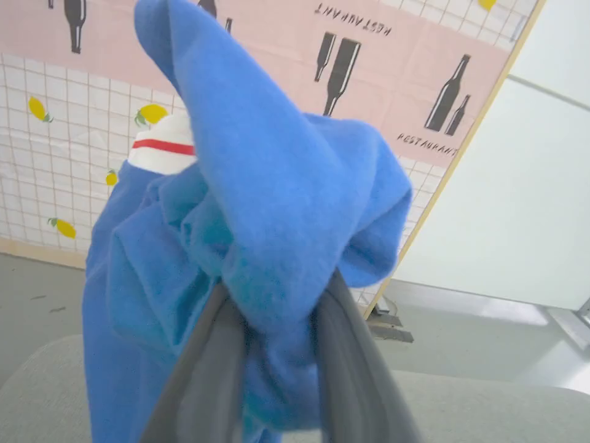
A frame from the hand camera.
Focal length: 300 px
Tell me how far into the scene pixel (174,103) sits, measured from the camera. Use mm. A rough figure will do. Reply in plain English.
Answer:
It's 680 mm away.
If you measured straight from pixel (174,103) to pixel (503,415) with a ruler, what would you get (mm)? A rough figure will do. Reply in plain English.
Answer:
I get 891 mm.
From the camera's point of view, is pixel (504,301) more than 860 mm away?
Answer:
Yes
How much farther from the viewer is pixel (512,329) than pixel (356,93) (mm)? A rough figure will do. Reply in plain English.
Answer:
The gap is 676 mm.
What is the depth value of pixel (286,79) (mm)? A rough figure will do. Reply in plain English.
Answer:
690 mm, roughly.
